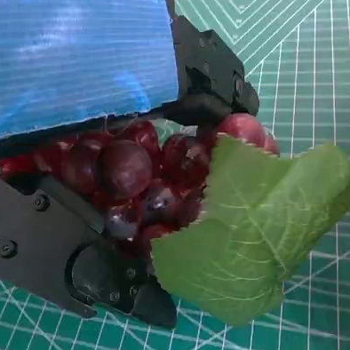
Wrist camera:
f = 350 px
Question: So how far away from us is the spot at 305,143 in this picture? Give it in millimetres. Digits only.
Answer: 167

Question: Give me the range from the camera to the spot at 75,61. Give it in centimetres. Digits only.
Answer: 6.2

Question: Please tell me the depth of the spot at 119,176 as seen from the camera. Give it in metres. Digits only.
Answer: 0.099

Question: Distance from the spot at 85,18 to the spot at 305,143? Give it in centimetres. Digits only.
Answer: 13.2

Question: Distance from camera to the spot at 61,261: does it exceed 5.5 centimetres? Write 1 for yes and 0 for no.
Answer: 1

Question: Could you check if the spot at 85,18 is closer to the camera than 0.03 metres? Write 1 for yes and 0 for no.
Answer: 0

